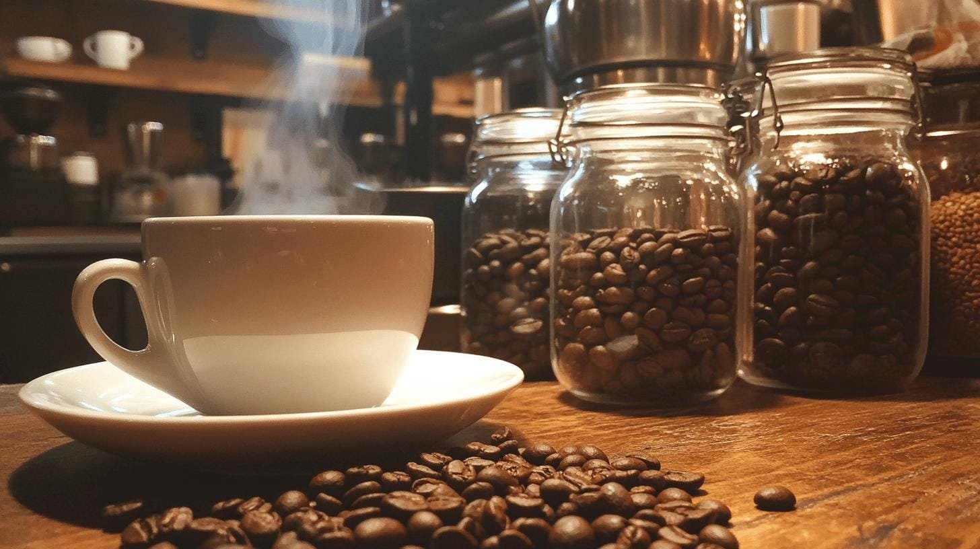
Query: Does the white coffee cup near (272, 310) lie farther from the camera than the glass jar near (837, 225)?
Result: No
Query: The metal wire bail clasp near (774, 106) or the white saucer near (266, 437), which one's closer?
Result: The white saucer
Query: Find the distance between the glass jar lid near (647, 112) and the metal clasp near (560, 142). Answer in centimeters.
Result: Around 4.9 centimeters
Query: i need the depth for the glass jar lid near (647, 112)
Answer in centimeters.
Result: Around 55.1 centimeters
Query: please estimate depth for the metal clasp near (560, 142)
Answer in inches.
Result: Around 23.0 inches
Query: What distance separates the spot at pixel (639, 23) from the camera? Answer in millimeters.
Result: Around 624 millimeters
